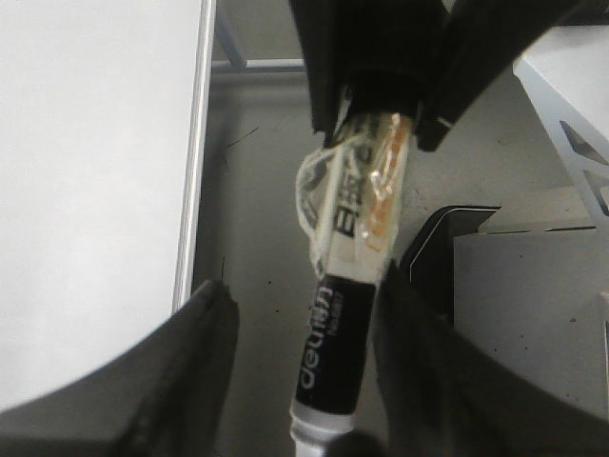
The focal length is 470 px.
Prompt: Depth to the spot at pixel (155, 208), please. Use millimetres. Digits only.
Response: 412

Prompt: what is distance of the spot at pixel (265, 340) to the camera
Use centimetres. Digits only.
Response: 107.0

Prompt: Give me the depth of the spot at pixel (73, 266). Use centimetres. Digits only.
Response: 34.9

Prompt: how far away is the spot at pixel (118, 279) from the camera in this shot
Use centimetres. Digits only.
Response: 37.7

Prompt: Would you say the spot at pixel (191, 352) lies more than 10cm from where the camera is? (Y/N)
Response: N

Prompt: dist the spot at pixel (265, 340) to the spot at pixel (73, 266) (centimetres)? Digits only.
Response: 77.0

